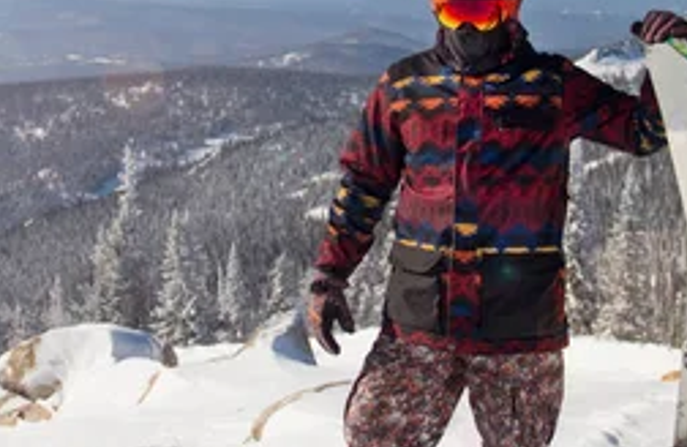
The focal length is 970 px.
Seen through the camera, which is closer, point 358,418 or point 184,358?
point 358,418

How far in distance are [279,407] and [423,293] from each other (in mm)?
5179

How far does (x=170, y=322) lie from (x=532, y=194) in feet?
128

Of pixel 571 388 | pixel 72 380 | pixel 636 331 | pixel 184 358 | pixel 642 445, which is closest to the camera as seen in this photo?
pixel 642 445

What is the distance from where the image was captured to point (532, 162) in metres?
3.82

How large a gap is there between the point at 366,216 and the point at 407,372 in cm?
67

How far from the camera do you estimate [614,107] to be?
12.9 feet

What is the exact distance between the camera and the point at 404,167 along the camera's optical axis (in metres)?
4.04

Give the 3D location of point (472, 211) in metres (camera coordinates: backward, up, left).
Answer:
(-3.81, 0.05, -0.50)

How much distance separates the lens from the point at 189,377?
489 inches

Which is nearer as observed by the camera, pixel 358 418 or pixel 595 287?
pixel 358 418

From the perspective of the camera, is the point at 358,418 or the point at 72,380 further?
the point at 72,380

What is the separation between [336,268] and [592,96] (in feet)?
4.24

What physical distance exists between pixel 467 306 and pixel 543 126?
76 centimetres

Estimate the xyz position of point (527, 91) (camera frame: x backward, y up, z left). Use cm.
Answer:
(-381, 52, -72)

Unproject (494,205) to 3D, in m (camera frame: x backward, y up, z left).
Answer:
(-3.81, 0.07, -0.59)

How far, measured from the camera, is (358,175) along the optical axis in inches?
163

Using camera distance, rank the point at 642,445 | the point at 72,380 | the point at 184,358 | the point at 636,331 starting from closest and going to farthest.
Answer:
the point at 642,445 → the point at 72,380 → the point at 184,358 → the point at 636,331

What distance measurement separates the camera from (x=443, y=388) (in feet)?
13.4

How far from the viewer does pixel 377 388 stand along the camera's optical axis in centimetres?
409

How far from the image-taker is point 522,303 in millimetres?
3862

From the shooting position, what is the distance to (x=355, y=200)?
416cm

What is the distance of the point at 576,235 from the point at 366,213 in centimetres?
3175
